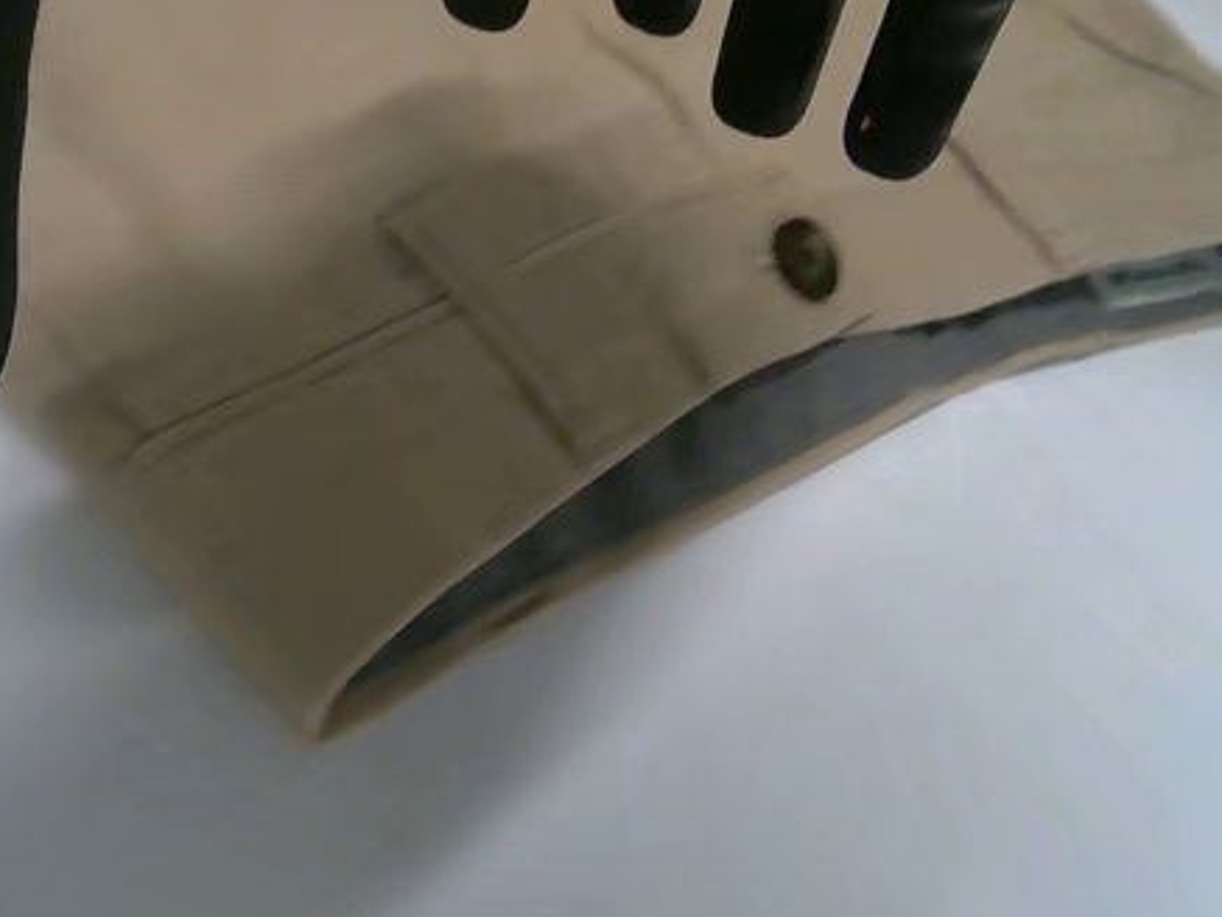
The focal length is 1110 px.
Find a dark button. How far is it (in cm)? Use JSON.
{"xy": [806, 264], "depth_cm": 22.7}
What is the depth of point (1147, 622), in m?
0.229
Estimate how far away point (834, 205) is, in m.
0.245
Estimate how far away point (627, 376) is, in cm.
19.0
